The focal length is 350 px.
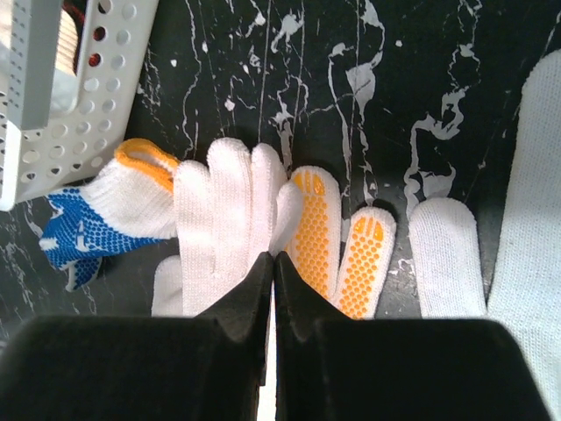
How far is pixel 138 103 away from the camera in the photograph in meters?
0.239

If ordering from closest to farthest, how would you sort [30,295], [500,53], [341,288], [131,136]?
[500,53] → [341,288] → [131,136] → [30,295]

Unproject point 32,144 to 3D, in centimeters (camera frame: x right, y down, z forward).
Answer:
(-13.5, -3.8, 18.5)

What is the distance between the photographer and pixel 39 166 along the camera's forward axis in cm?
20.0

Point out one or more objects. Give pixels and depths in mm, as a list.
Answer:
- yellow-dotted glove (316,228): 193 mm

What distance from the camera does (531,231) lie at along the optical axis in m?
0.147

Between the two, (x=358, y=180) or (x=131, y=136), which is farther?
(x=131, y=136)

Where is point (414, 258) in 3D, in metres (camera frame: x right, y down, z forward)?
(0.068, 0.022, 0.175)

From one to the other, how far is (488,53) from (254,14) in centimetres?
11.5

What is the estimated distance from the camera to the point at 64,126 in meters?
0.200

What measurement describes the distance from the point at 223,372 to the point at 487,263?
16.4 centimetres

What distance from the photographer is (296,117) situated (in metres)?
0.187

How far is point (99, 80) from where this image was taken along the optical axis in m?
0.202

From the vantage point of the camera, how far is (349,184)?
18.4 cm

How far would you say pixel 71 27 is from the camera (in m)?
0.197

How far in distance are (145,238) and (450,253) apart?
0.194 metres

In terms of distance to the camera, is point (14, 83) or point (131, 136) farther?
point (131, 136)

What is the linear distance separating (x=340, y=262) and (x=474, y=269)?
69mm
